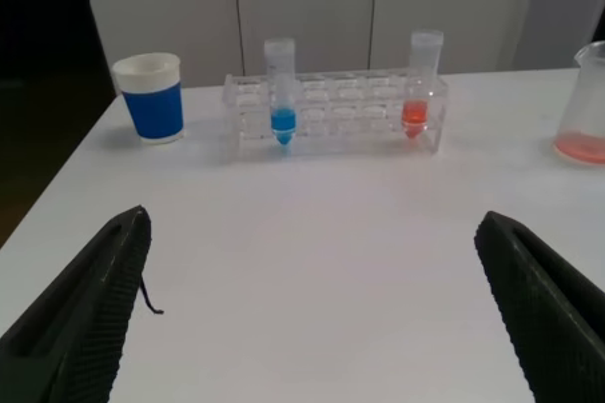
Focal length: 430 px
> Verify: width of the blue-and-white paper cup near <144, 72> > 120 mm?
No
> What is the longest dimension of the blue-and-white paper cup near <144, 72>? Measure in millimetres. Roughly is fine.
About 109 mm
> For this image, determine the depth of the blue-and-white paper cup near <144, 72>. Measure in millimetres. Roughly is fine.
About 529 mm
